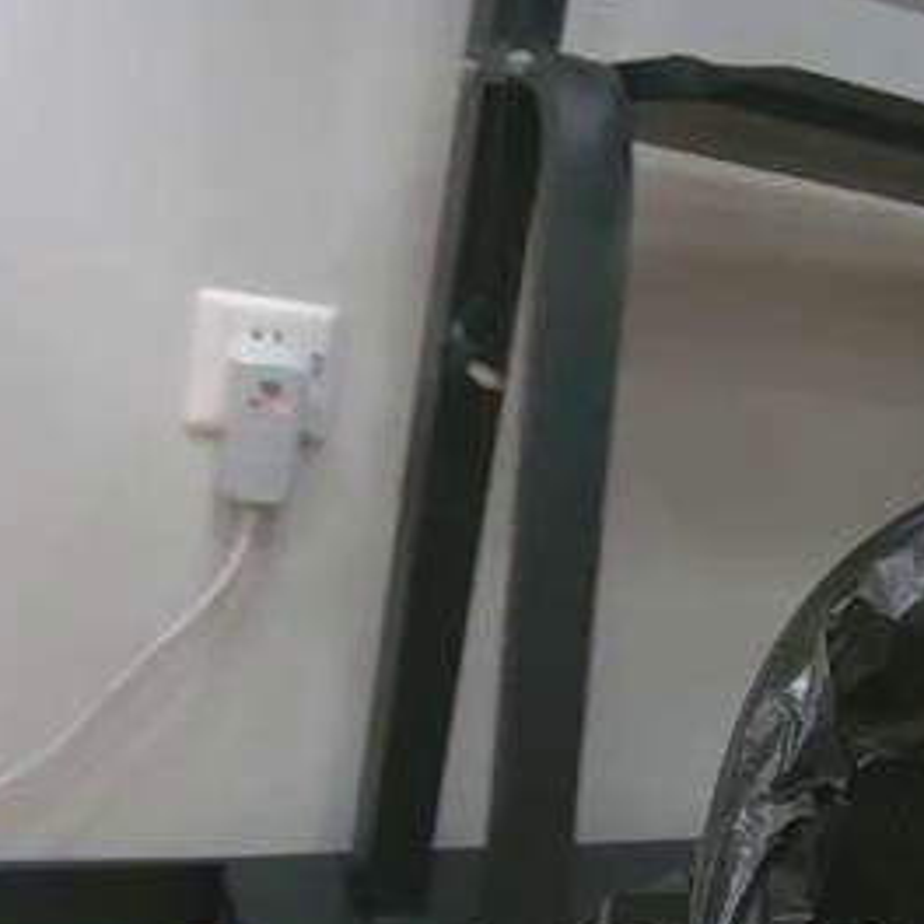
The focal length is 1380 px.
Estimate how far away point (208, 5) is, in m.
0.78
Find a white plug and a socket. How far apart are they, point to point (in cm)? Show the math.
White plug: at (264, 414), depth ≈ 82.4 cm
Socket: at (232, 316), depth ≈ 82.8 cm
Offset across the image ≈ 6.3 cm
Depth offset = 82.8 - 82.4 = 0.4 cm
Distance = √(offset across the image² + depth offset²) = √(6.3² + 0.4²) = 6.3 cm
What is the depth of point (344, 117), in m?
0.82
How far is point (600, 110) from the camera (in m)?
0.63
